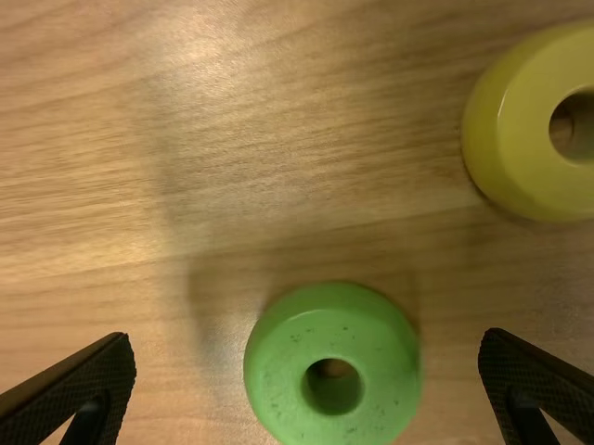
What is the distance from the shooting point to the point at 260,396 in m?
0.101

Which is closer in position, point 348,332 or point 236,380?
point 348,332

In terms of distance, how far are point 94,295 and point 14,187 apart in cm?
4.3

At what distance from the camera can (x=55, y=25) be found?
0.106 meters

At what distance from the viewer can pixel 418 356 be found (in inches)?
3.93

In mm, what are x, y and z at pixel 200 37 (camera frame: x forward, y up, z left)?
(104, 53, 29)

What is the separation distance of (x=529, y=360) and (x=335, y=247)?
0.058 m

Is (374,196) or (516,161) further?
(374,196)

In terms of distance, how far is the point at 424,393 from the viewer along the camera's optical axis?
11.9 centimetres

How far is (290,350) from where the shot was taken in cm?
9.8

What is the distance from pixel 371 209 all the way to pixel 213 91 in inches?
2.31

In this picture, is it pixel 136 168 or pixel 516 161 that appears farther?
pixel 136 168

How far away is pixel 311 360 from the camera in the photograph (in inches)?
3.87

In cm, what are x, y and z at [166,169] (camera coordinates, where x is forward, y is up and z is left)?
(11.2, 1.6, 4.1)

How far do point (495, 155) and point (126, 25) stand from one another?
10.8cm

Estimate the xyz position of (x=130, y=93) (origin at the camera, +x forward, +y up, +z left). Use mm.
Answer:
(108, 38, 51)

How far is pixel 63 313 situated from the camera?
12.4 cm

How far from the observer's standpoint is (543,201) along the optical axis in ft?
0.285

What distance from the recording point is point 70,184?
115 mm

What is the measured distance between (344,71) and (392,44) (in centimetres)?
1.5

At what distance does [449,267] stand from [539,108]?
0.050 meters
